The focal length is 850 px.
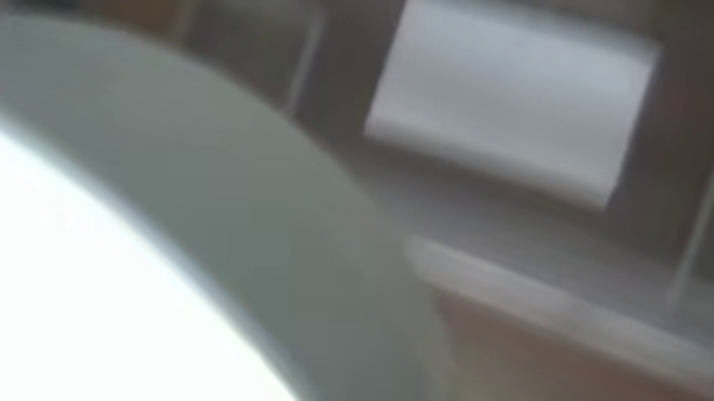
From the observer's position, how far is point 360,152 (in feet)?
1.39

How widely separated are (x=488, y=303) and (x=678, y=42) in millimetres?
150

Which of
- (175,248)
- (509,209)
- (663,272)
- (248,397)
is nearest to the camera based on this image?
(175,248)

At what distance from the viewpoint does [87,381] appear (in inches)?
4.97

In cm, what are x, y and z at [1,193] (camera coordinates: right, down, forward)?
(-4.7, -0.1, 11.8)

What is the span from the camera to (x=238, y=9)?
0.45m

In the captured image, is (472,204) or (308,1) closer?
(472,204)

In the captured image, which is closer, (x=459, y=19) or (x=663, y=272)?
(x=663, y=272)

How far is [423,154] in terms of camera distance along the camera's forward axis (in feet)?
1.35

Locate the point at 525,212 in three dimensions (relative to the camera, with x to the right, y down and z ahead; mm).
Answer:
(80, 5, 394)

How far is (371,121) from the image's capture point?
1.381 feet

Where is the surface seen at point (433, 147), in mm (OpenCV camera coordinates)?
(38, -26, 410)

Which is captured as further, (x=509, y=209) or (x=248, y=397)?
(x=509, y=209)

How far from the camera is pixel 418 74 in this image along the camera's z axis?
41.3cm

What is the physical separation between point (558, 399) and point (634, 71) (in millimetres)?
157

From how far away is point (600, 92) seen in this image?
0.38m

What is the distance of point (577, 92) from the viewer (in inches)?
15.25

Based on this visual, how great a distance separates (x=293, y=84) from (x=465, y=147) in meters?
0.10

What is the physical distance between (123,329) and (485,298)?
0.30 meters

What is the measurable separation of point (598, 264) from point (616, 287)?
0.53 inches

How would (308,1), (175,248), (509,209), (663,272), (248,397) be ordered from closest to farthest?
(175,248) < (248,397) < (663,272) < (509,209) < (308,1)

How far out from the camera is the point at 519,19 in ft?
1.30
